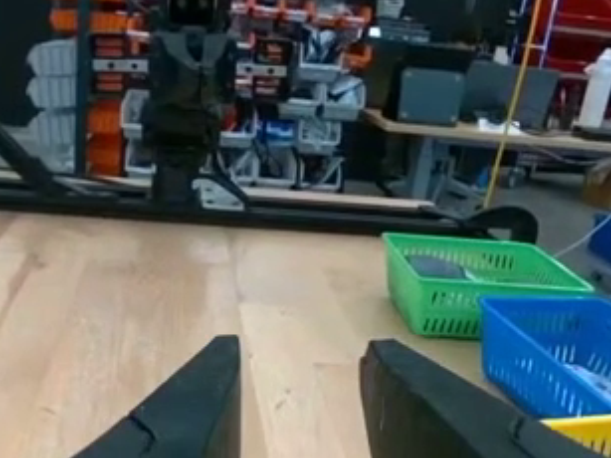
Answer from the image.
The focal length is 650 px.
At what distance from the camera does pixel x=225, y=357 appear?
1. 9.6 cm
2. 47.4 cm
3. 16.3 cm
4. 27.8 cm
1
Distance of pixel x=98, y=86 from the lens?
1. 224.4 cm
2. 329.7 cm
1
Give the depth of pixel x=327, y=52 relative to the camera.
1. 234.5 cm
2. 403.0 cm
1
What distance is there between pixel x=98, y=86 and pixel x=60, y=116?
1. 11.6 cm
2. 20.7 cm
2
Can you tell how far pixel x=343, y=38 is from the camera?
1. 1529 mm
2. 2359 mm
2
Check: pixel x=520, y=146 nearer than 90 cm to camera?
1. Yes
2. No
2
